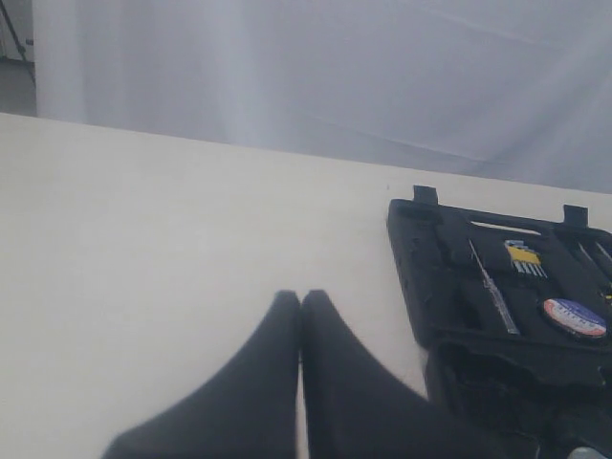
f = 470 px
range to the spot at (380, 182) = 26 inches
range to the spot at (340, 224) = 21 inches
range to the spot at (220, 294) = 16 inches
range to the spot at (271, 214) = 21 inches
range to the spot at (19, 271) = 15 inches
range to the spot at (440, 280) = 17 inches
